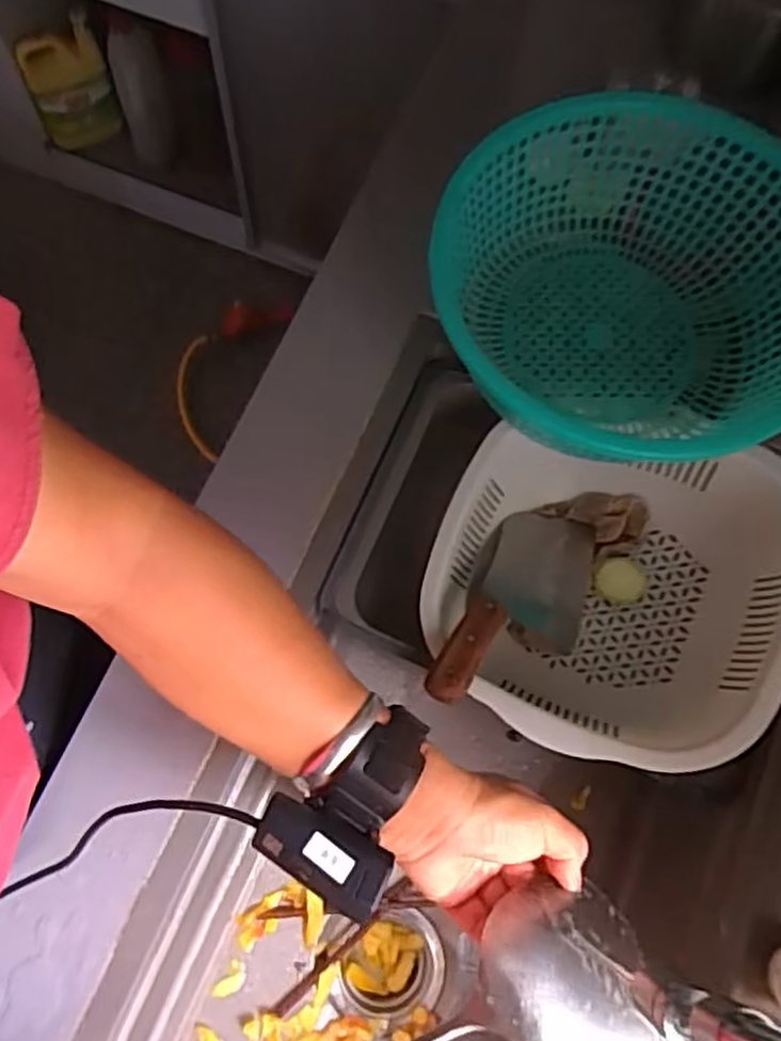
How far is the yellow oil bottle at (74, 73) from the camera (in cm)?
137.0
